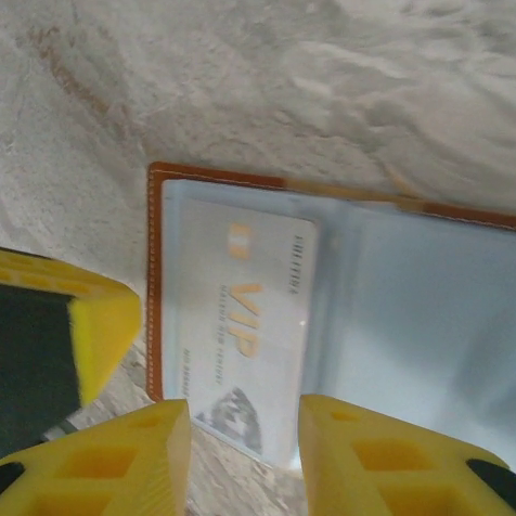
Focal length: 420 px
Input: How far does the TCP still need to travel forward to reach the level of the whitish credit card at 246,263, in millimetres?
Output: 56
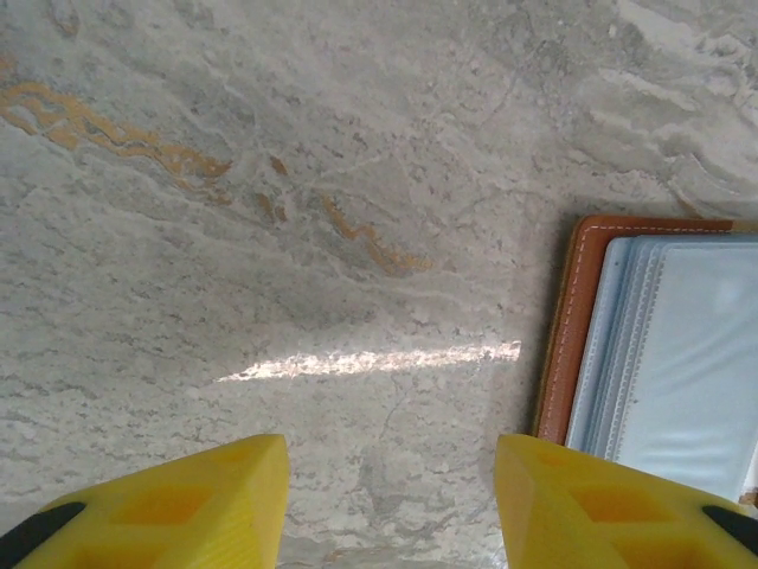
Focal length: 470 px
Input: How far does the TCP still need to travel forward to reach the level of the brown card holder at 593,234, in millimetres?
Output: 47
